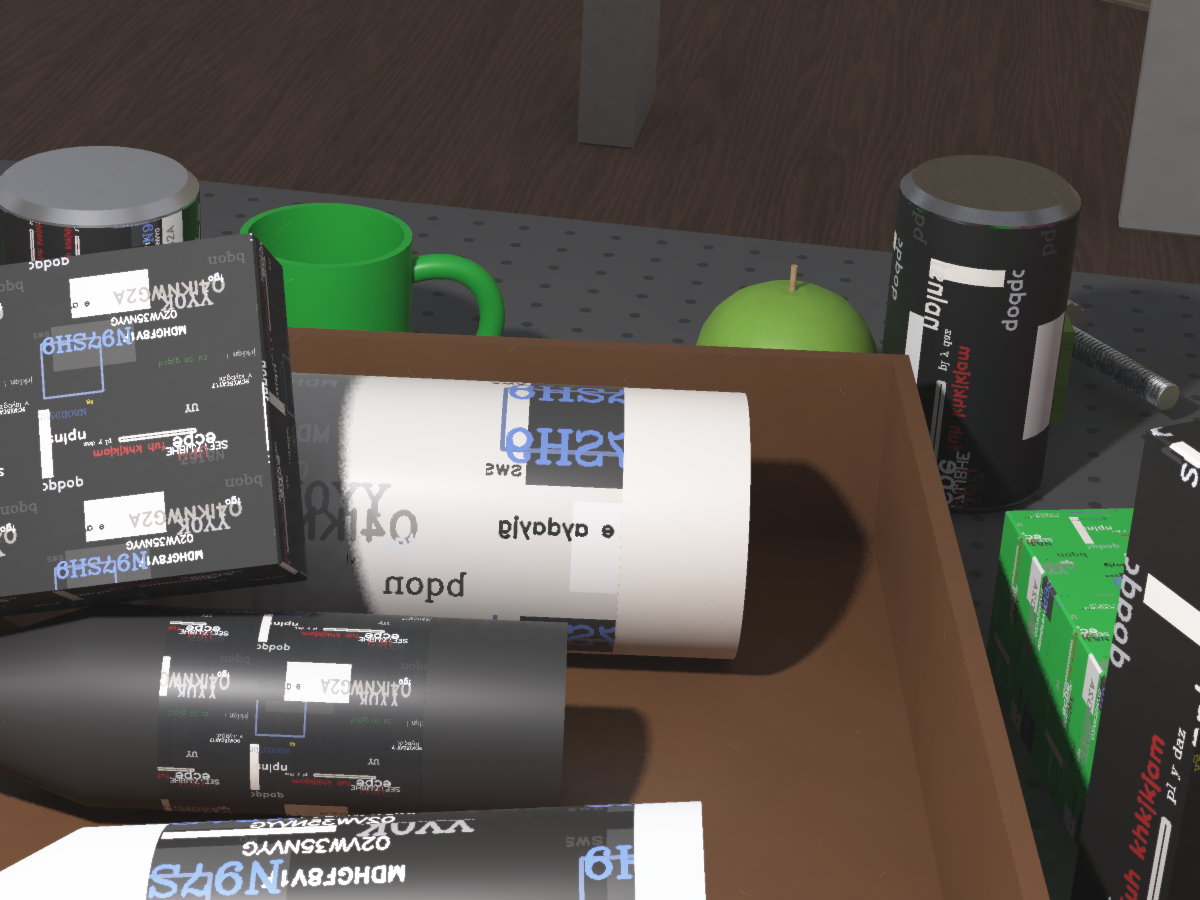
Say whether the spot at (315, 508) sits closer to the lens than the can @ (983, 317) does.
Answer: yes
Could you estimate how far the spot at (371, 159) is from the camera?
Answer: 3120 mm
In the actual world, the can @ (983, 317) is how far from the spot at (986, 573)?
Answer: 92 mm
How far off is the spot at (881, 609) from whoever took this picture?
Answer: 877 mm
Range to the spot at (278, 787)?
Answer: 722 mm
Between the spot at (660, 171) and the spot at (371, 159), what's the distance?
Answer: 358 mm
